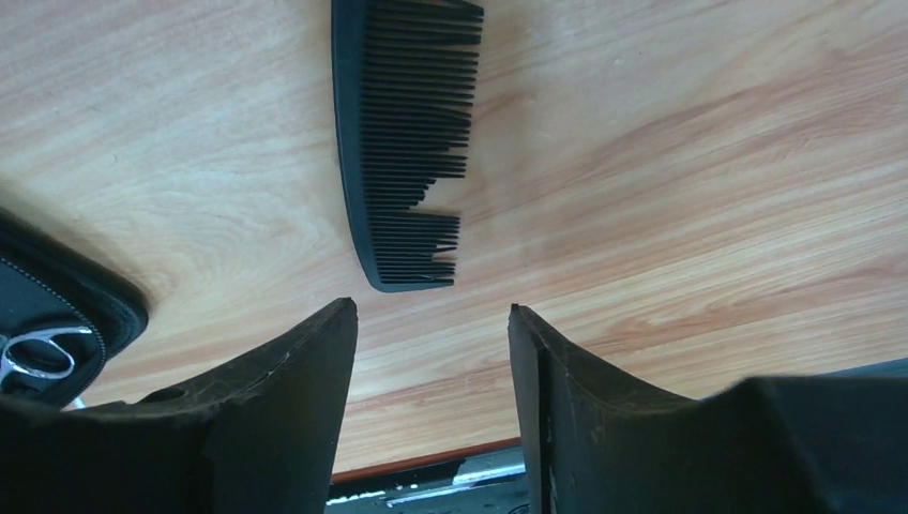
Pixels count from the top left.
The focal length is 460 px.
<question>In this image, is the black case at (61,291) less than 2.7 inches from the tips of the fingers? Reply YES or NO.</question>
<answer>NO.</answer>
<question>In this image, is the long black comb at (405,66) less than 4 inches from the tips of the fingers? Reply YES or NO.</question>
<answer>YES.</answer>
